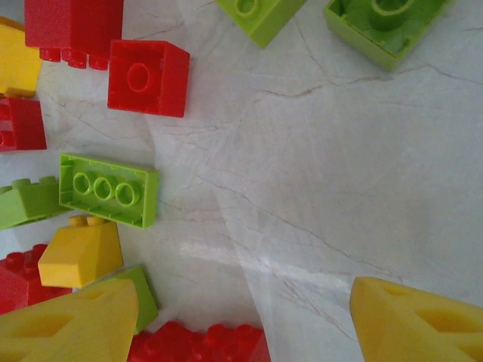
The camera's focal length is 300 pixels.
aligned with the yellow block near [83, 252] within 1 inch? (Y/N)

N

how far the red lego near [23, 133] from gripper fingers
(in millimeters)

about 174 millimeters

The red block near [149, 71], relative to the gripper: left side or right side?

left

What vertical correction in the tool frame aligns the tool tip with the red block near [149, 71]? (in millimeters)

up: 59 millimeters

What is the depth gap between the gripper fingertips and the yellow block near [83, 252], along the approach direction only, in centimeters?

about 5.7 centimeters

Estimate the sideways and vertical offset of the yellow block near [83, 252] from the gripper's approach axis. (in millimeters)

left: 85 millimeters / down: 31 millimeters

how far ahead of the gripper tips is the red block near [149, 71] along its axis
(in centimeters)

about 7.2 centimeters

